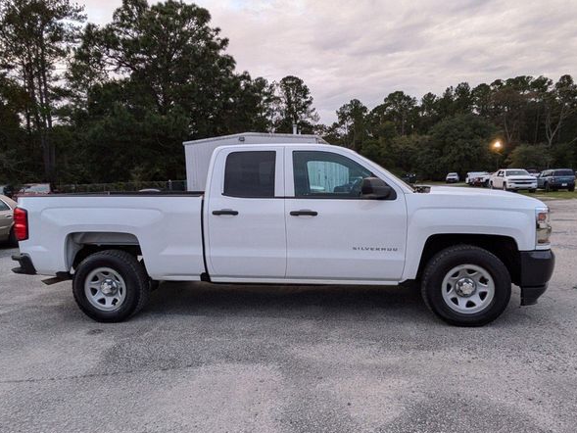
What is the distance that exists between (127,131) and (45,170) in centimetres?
1249

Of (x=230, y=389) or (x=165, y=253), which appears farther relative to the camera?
(x=165, y=253)

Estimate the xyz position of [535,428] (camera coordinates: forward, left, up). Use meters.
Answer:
(2.42, -1.57, -1.35)

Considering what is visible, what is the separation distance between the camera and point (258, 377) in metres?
3.13

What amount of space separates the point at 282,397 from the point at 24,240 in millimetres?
3646

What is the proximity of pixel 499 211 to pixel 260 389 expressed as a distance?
2910 millimetres

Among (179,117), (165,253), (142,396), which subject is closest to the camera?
(142,396)

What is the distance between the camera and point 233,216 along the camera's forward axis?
4.22 m

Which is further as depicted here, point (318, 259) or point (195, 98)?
point (195, 98)

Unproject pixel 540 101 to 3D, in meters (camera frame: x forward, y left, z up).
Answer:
(73.18, -48.13, 22.00)

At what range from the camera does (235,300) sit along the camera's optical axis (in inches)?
203

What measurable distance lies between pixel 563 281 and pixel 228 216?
5.05 metres

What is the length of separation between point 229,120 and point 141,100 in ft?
22.6

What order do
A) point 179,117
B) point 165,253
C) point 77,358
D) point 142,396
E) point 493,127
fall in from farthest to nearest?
1. point 493,127
2. point 179,117
3. point 165,253
4. point 77,358
5. point 142,396

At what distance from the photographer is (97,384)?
3123mm

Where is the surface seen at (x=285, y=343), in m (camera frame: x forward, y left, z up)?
(3.76, 0.03, -1.24)

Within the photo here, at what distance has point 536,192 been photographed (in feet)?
95.3

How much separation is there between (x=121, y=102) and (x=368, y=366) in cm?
3043

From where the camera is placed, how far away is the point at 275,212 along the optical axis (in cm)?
417

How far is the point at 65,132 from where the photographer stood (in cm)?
3466

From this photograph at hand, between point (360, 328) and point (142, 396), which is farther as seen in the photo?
point (360, 328)

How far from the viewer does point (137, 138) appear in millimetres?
27707

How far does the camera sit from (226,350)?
12.0 feet
